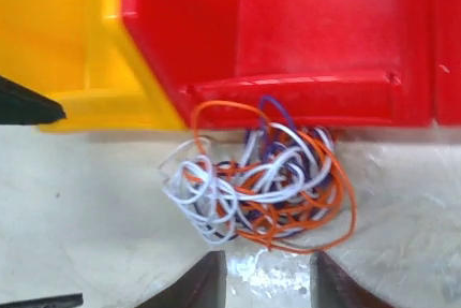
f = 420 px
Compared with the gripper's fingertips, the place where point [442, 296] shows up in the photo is lower.
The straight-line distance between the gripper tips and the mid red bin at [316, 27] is 13.1 cm.
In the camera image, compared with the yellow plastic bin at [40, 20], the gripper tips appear lower.
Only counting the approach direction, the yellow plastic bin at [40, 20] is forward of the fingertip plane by 17.0 cm.
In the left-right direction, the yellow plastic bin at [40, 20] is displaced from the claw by 14.0 cm left.
